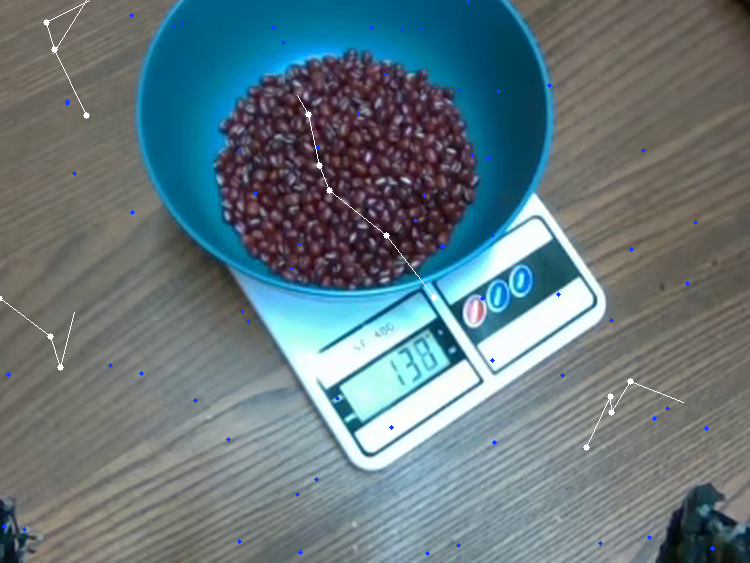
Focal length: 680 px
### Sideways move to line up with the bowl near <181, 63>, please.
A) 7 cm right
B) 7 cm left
B

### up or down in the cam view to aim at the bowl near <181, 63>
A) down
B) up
B

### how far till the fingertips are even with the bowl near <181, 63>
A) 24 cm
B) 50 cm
A

